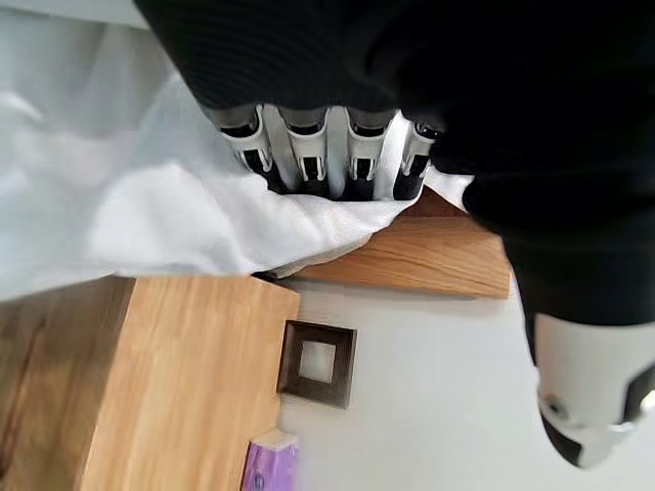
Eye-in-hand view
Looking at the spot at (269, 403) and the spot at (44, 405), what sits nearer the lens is the spot at (44, 405).
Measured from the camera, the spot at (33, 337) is 41 cm away.
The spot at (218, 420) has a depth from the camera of 54 cm.
